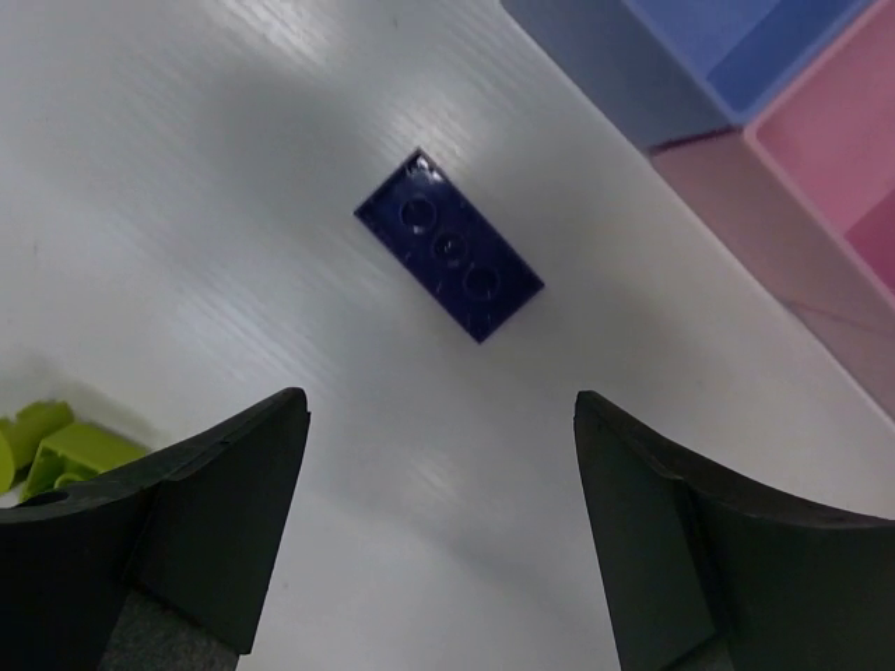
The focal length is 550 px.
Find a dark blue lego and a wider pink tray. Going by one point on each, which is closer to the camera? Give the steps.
Dark blue lego: pixel (417, 213), depth ≈ 18.9 cm
Wider pink tray: pixel (793, 192), depth ≈ 12.4 cm
Comparison: 12.4 < 18.9
Closer to the camera: wider pink tray
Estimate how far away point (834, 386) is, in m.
0.209
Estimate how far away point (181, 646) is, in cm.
8.4
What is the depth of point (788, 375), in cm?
20.8
